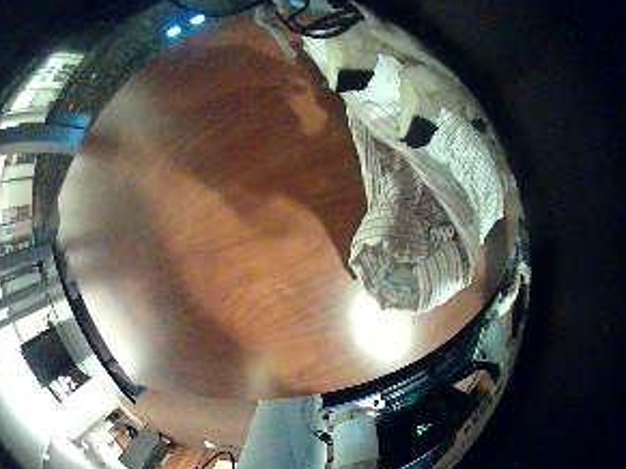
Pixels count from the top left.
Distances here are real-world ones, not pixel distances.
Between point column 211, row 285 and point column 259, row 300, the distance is two inches.
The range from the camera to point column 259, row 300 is six inches.
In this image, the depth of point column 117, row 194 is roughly four inches.
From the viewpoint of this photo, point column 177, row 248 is five inches away.
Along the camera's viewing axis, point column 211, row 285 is five inches out.
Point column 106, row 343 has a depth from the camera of four inches.
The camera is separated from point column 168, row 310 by five inches.
